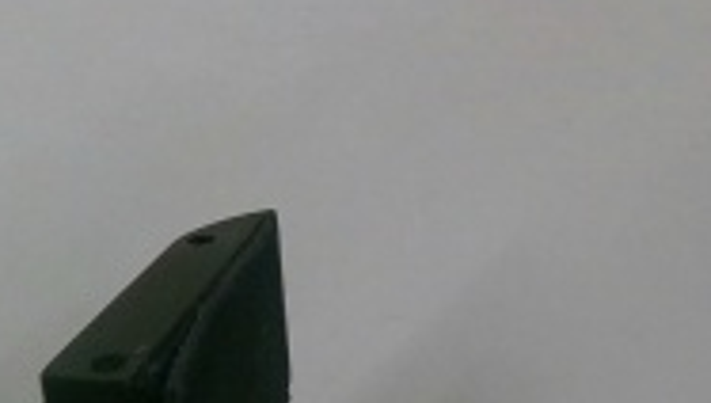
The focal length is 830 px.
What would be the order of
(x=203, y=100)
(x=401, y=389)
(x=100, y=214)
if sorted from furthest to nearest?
1. (x=203, y=100)
2. (x=100, y=214)
3. (x=401, y=389)

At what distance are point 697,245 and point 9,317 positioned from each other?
147mm

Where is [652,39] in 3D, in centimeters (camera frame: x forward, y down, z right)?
(23.2, -4.7, 8.6)

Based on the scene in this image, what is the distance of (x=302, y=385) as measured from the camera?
0.158m

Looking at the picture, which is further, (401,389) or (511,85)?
(511,85)

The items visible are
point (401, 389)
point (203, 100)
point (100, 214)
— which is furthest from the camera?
point (203, 100)

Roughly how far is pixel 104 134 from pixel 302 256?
0.172ft

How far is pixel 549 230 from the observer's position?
0.608ft

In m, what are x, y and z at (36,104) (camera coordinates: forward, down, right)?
(0.195, -0.021, -0.068)

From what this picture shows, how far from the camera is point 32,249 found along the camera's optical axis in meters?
0.172

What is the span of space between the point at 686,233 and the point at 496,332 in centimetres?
5.7

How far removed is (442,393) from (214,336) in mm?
86

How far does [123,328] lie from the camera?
0.076 metres

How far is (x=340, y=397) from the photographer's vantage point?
157 millimetres

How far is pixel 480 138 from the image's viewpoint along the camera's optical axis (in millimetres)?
201

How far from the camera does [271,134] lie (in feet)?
0.641

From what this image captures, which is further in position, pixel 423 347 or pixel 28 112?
pixel 28 112

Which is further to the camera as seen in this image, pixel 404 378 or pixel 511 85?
pixel 511 85

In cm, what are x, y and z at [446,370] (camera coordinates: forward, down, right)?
(16.2, 3.4, 1.8)

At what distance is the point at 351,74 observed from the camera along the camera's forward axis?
210 millimetres

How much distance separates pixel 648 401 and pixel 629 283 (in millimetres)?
29

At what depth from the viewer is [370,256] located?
177 millimetres

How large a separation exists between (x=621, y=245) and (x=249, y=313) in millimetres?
119
